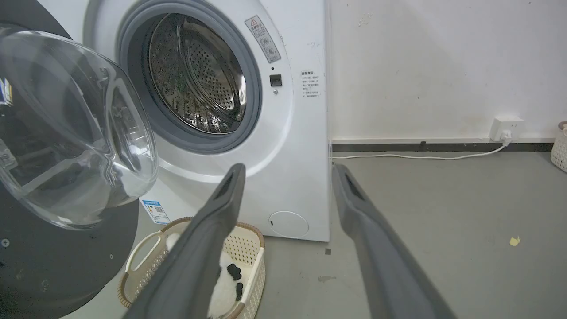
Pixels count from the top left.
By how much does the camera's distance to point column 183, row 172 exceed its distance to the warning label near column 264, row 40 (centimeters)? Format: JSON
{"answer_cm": 21.3}
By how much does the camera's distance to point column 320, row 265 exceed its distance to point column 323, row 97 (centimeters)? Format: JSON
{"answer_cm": 20.1}
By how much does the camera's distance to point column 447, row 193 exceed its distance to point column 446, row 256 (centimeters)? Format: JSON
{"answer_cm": 18.6}
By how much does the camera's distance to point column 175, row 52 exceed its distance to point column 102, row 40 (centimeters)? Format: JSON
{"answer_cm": 15.8}
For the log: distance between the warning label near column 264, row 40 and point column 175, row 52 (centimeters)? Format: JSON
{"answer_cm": 36.8}
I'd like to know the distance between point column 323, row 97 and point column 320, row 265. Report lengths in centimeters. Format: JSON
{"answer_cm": 45.6}
